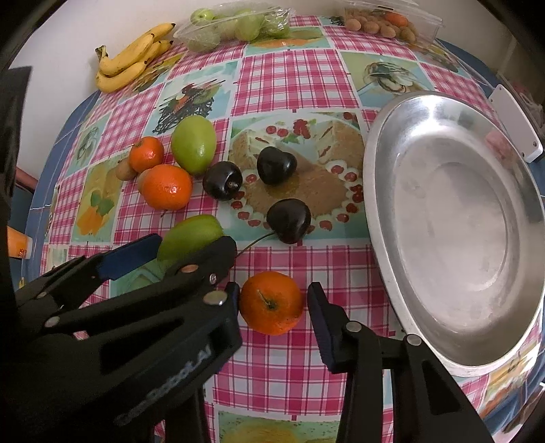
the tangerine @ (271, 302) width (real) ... 1.4 inches
